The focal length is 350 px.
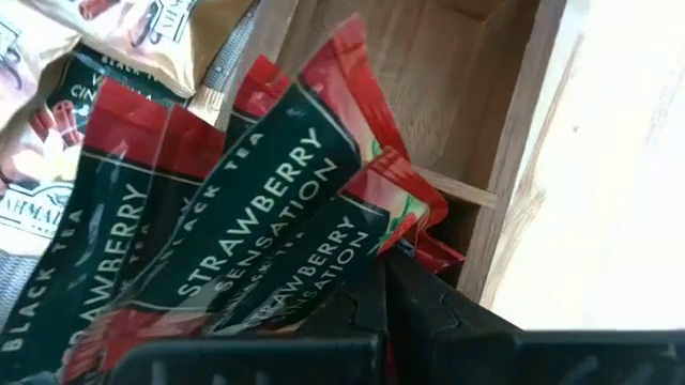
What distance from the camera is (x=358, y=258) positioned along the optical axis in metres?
0.09

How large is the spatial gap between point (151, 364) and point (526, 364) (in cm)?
3.8

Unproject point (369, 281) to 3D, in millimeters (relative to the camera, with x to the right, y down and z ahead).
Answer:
(6, 20, 79)

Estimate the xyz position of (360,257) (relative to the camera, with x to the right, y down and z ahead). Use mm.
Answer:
(4, 15, 88)

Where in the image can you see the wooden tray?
[514, 160]

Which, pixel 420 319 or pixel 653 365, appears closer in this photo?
pixel 653 365

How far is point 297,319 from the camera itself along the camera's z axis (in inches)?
3.66

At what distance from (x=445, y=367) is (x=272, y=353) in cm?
3.2

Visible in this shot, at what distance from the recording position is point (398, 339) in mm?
82

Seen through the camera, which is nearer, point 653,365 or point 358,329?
point 653,365

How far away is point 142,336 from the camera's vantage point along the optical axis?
86 mm

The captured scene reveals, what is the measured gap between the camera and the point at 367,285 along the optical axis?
0.08 metres

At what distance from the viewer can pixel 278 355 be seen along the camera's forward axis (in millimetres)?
35

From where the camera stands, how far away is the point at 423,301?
2.71 inches

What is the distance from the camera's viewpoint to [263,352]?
1.36 inches
